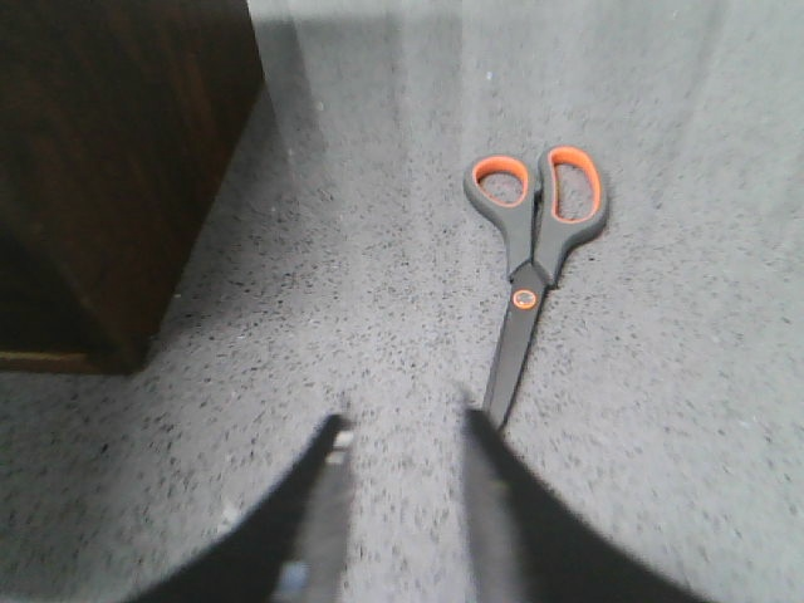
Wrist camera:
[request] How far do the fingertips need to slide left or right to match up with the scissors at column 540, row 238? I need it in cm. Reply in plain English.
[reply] Maybe 7.0 cm right.
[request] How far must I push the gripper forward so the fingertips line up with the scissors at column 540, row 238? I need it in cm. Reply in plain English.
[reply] 20.1 cm.
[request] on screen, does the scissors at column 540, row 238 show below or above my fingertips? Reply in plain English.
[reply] The scissors at column 540, row 238 appears above the fingertips in the photo.
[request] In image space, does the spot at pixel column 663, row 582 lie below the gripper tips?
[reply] Yes.
